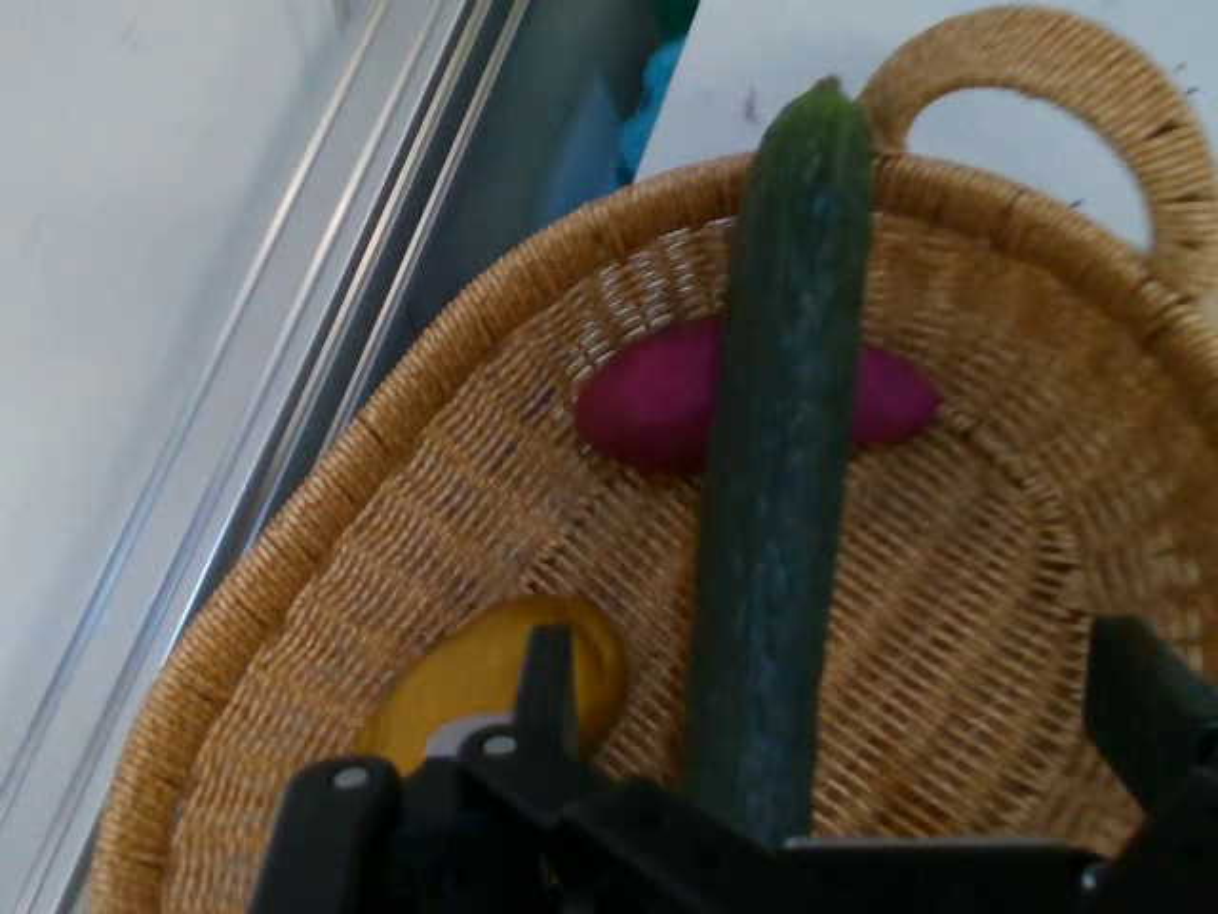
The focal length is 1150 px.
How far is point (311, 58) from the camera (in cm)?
57.6
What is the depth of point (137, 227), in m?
0.503
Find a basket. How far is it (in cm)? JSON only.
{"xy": [1055, 503], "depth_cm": 35.6}
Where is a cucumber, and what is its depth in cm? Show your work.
Position in the image: (792, 337)
Endpoints: (709, 453), (845, 468)
Span in pixels = √((845 − 709)² + (468 − 453)²) = 137 px
Physical span ≈ 3.7 cm
Depth = focal length × physical span ÷ span in pixels = 1150 × 3.7 ÷ 137 = 31.1 cm
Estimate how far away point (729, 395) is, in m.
0.318
